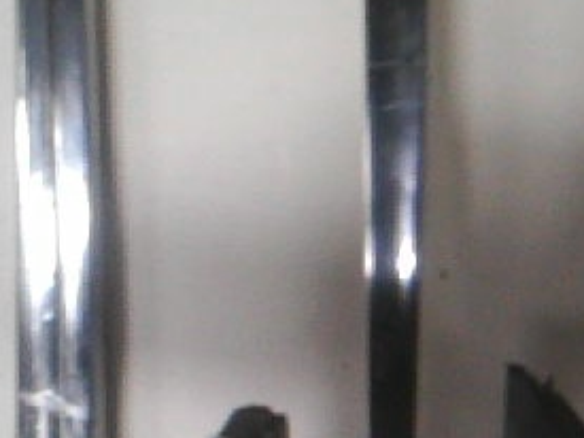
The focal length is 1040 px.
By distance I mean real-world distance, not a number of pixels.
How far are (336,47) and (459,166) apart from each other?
0.021 m

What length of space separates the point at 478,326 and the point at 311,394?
25mm

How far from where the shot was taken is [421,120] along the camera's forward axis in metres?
0.125

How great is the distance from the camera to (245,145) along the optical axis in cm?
13.3

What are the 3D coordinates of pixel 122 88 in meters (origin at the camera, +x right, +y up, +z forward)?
(-0.021, 0.017, 0.135)

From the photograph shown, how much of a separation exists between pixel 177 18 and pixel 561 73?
4.8 centimetres

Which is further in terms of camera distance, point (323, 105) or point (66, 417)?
point (66, 417)

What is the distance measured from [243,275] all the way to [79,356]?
0.026m

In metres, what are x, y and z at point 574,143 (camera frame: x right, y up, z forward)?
(0.034, 0.009, 0.122)

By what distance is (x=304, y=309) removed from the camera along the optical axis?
0.137 meters

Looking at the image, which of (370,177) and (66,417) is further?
(66,417)

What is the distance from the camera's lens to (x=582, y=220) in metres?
0.125

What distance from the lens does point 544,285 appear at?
0.420 feet

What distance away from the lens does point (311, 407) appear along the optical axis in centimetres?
14.0

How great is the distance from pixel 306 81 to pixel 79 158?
1.25 inches

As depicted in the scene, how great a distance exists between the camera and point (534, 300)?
0.129 m

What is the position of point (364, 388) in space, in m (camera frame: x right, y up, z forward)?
(0.010, -0.022, 0.138)

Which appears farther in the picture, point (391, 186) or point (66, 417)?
point (66, 417)

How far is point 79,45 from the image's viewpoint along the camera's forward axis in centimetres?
13.4

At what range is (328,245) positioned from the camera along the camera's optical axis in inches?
5.27

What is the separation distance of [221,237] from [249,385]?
0.068 feet
